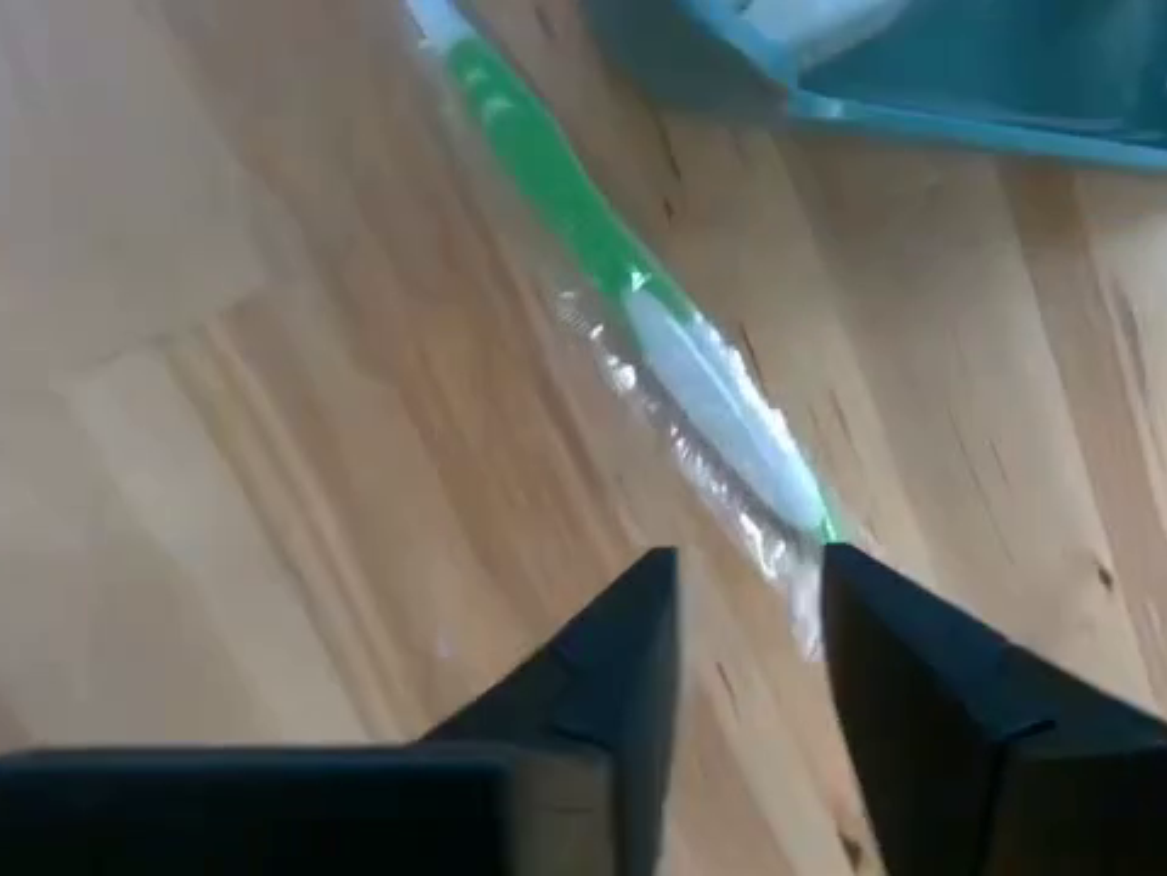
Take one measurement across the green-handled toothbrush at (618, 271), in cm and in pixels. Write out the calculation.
Actual size ≈ 1.2 cm
Endpoints: (596, 289), (648, 249)
Apparent size = sqrt((648 - 596)^2 + (289 - 249)^2) = 66 px
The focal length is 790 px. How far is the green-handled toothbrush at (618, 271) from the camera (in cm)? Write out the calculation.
Depth = focal length * actual size / apparent size = 790 * 1.2 / 66 = 14.4 cm
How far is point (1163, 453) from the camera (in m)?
0.190
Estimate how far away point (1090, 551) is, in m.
0.189
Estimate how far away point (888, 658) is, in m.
0.078
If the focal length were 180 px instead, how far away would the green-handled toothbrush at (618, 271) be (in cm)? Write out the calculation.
Depth = focal length * actual size / apparent size = 180 * 1.2 / 66 = 3.3 cm
